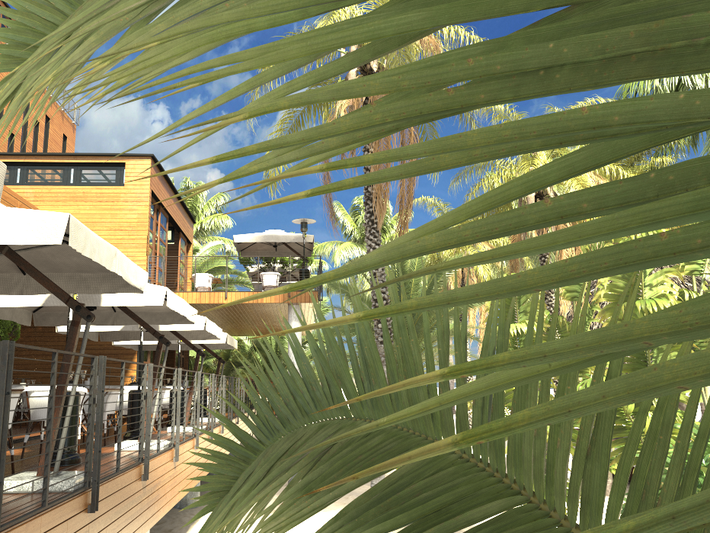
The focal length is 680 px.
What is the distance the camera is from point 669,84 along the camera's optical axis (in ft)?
75.4

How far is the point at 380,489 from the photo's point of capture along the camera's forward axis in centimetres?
100

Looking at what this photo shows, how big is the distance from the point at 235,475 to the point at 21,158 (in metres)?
19.1

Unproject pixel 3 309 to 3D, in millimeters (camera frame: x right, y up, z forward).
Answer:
(-4647, -563, 8907)

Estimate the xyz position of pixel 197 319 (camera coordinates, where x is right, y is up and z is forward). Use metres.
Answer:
(-2.57, -0.87, 11.04)

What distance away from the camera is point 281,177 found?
23 centimetres

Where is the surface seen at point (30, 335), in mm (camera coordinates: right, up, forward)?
(-8416, -1778, 17518)

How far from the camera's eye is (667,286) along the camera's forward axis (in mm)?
6821

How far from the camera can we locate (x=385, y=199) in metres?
14.8

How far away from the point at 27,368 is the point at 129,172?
576 cm

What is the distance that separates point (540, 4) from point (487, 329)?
73 centimetres

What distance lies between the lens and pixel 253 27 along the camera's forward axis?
0.42m

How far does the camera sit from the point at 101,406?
5.25 metres

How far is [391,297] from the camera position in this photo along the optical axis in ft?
3.94

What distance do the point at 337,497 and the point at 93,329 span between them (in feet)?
35.2

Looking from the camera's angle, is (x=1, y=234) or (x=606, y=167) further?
(x=606, y=167)

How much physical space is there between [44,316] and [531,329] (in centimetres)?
1018

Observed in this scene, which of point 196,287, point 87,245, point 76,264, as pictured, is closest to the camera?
point 87,245

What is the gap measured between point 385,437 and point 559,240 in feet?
3.01

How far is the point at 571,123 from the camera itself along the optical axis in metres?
0.24

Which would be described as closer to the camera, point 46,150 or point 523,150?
point 523,150

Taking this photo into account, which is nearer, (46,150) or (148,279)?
(148,279)

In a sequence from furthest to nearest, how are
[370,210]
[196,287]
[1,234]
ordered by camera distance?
[196,287]
[370,210]
[1,234]
